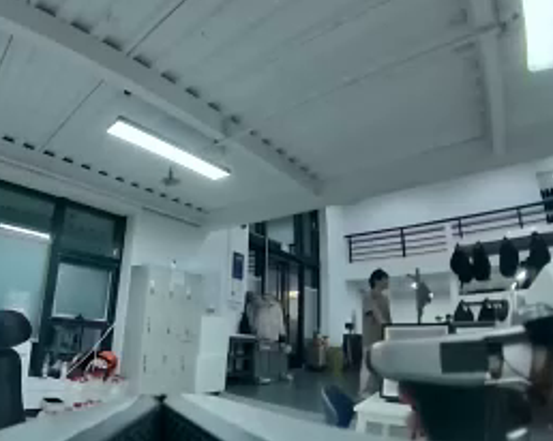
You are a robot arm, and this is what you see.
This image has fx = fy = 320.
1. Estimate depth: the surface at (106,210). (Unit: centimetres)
Approximately 391.5 centimetres
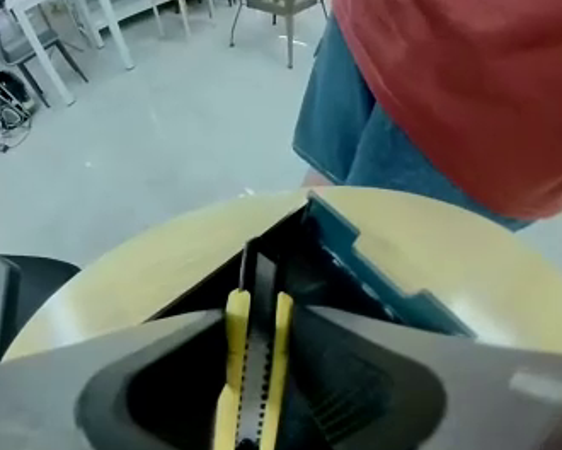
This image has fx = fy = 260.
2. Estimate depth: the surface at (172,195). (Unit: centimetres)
Approximately 114.6 centimetres
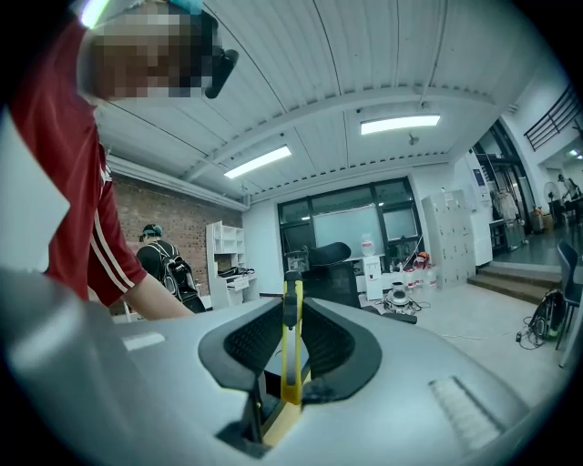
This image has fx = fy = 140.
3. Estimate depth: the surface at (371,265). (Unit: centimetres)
Approximately 234.8 centimetres
